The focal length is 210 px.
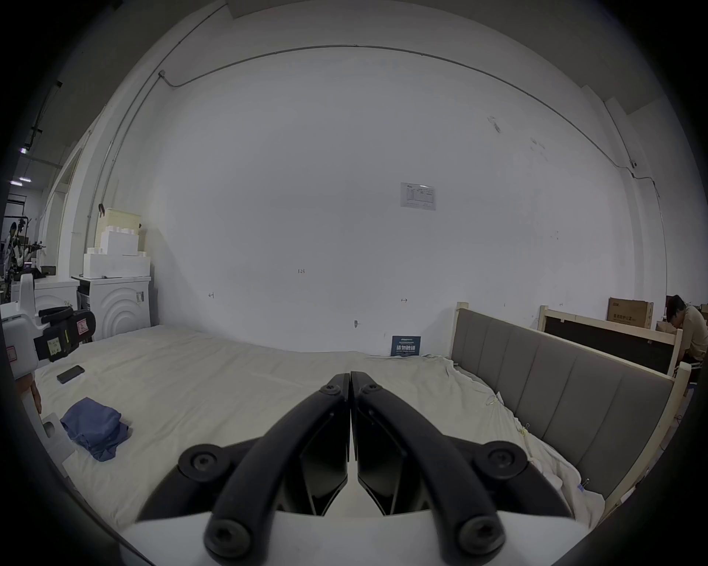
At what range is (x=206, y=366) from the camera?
29.18 inches

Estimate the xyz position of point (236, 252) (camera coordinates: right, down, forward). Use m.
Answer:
(-0.753, -0.201, 1.192)

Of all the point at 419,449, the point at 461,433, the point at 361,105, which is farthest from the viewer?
the point at 361,105

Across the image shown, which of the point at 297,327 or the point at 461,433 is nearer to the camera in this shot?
the point at 461,433

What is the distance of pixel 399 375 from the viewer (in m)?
0.882

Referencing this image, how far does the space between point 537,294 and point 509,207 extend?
69.1cm

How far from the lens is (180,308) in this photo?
1.207 m

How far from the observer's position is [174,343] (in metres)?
0.861

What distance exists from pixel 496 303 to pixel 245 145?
2.073 m

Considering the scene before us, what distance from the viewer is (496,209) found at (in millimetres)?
1174

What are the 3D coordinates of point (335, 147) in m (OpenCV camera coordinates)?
(-0.122, -0.873, 1.163)

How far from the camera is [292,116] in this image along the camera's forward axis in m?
1.149

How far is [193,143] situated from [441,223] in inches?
81.37

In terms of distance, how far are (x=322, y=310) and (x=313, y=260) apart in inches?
11.55

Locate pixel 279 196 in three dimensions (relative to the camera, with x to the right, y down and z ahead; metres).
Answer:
(-0.463, -0.539, 1.178)

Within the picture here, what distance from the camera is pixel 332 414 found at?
2.81 inches

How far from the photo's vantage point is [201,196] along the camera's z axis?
1.175 metres

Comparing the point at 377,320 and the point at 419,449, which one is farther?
the point at 377,320

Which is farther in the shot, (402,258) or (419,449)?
(402,258)

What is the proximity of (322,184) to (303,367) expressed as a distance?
1.033 m

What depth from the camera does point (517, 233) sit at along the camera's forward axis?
3.866 ft

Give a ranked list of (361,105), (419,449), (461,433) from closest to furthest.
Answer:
(419,449) → (461,433) → (361,105)

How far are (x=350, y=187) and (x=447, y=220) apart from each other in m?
0.631
